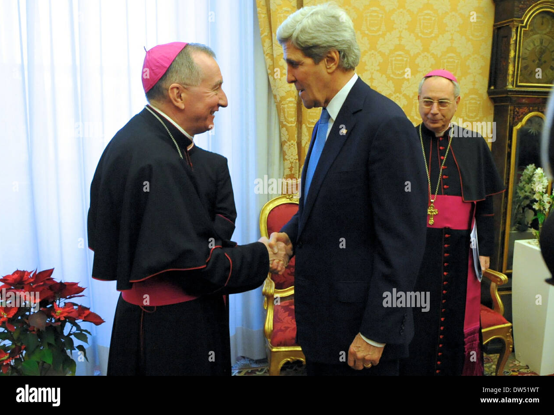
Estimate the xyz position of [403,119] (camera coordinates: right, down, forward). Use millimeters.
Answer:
(450, -312, 1692)

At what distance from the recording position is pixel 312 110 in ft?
12.4

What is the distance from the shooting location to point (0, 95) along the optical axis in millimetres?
3272

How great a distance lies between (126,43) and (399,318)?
283 cm

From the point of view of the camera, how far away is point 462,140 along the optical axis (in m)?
3.08

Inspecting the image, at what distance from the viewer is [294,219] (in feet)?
8.02

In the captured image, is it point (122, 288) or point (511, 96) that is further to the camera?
point (511, 96)

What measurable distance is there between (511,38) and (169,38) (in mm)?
2705

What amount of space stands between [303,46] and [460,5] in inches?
111

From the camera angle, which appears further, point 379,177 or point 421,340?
point 421,340

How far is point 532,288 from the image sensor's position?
3.73 metres

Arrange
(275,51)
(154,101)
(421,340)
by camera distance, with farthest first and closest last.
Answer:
(275,51)
(421,340)
(154,101)

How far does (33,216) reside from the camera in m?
3.40

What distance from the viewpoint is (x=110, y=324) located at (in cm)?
365

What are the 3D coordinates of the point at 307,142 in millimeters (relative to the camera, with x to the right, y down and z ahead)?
(242, -523, 3843)

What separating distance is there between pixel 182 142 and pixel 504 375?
3066 mm

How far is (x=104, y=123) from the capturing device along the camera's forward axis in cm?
348

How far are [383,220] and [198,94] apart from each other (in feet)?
3.04

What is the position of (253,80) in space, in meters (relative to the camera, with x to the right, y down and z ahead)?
(-0.19, -1.01, 3.79)

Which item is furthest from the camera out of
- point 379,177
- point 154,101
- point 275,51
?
point 275,51

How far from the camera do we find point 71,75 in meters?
3.38

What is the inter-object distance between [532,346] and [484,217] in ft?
4.69

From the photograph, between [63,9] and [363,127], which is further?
[63,9]
